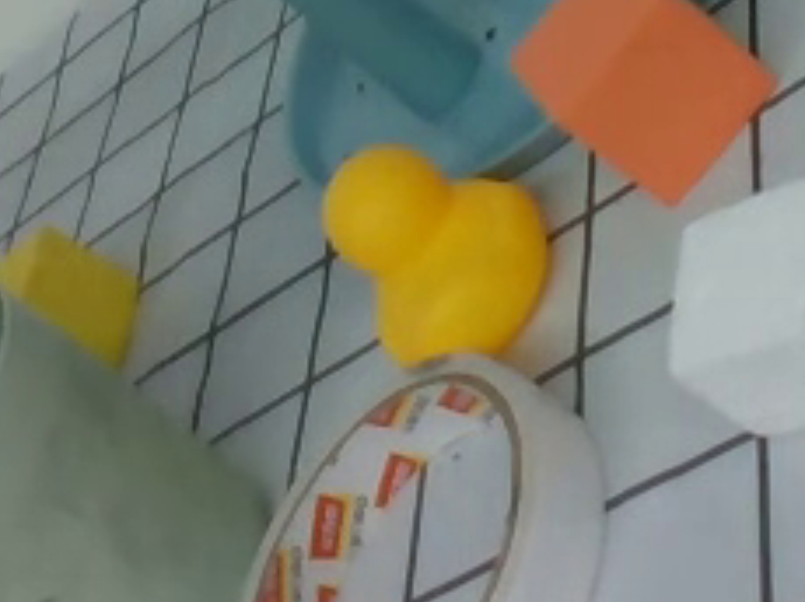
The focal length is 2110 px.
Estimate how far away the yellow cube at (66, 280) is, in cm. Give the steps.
Real size ~ 3.7 cm
Endpoints: (17, 244), (130, 327)
Size in pixels = sqrt((130 - 17)**2 + (327 - 244)**2) = 140 px
Distance = focal length * real size / size in pixels = 2110 * 3.7 / 140 = 55.8 cm
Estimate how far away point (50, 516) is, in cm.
41.8
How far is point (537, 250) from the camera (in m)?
0.433
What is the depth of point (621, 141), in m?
0.407
